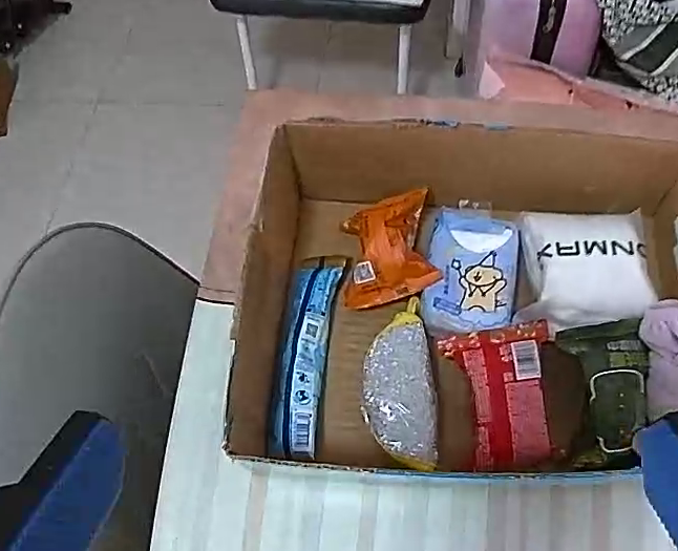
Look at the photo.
Do you have the blue strip packet in sight?
Yep.
Find a pale blue tissue pack. Give the pixel, then the depth in centimeters.
(473, 270), 49.5 cm
Checking: how far is the spot at (352, 514) from the orange packet at (387, 249)?
Around 20.0 cm.
Measure how far the spot at (112, 203) and the spot at (547, 314) are from each other.
Around 121.9 cm.
Need the farther of the spot at (12, 121) and the spot at (480, 194) from the camera.
The spot at (12, 121).
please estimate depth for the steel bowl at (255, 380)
I can't spot any steel bowl.
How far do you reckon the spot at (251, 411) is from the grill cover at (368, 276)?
I'd need a view that shows the grill cover, and this one doesn't.
